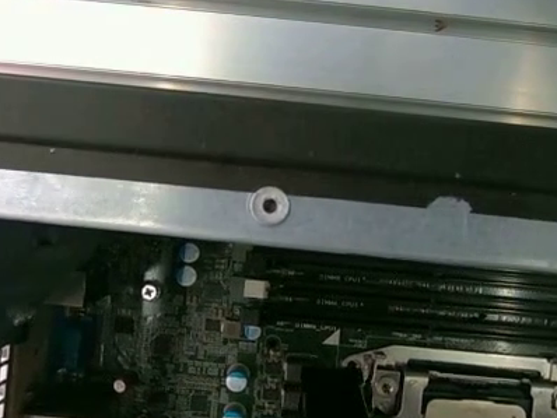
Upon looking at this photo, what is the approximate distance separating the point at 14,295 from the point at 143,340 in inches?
3.46

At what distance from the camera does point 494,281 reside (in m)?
0.216

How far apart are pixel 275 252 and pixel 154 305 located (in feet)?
0.174

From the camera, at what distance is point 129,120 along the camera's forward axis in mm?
70

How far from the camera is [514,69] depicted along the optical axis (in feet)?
0.793

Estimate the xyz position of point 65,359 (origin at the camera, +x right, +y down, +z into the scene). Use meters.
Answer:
(-0.080, 0.056, 0.212)

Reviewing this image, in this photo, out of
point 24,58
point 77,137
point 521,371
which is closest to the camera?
point 77,137

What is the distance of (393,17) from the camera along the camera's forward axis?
0.246 metres

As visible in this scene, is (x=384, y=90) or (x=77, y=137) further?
(x=384, y=90)

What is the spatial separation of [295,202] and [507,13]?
0.716 ft

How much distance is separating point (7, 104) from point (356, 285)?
16.7 cm

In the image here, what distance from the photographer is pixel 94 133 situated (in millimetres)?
71

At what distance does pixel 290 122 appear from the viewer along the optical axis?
0.070 m

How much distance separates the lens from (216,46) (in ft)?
0.795

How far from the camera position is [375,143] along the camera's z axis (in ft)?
0.229

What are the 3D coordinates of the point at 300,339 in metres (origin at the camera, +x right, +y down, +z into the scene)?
(0.009, 0.051, 0.220)

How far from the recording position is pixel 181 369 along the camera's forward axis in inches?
8.69

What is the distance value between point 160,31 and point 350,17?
85 millimetres

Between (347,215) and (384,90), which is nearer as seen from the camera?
(347,215)

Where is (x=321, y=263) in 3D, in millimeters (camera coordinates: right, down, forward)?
(17, 21, 217)

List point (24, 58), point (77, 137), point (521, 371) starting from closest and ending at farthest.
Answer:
point (77, 137) → point (521, 371) → point (24, 58)
